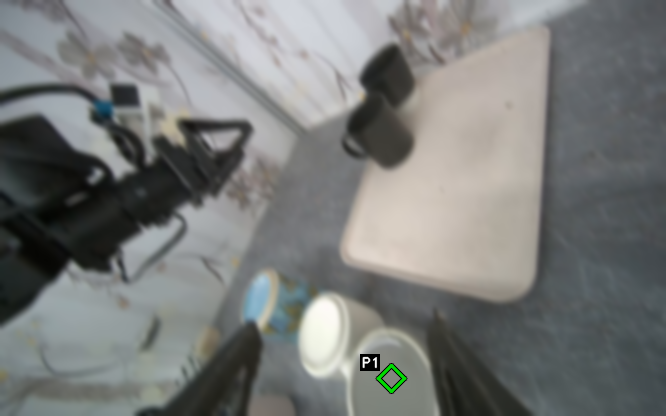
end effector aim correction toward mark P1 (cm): 3.7 right, 9.5 down
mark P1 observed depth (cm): 16.8
